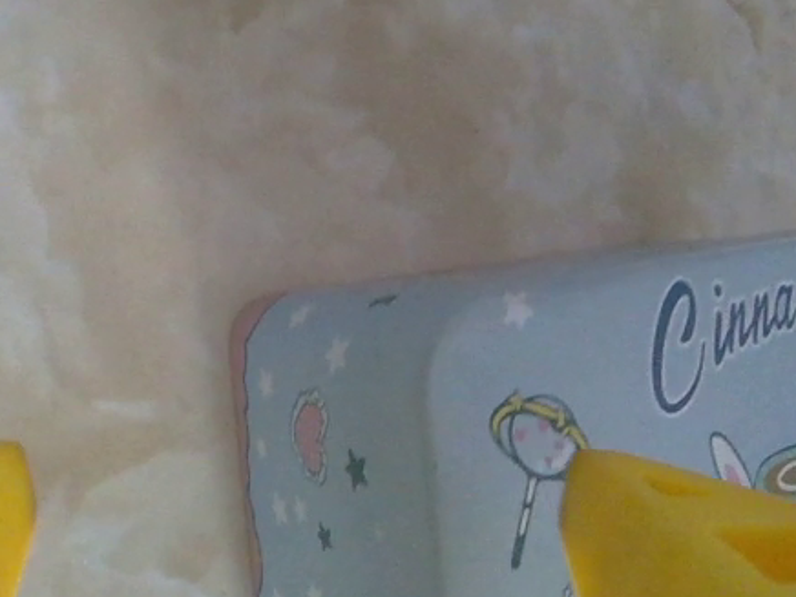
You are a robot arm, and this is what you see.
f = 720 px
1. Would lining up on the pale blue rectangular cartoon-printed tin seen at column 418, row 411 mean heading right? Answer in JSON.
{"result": true}
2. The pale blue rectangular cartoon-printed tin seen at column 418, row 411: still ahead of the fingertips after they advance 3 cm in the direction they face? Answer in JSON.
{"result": false}
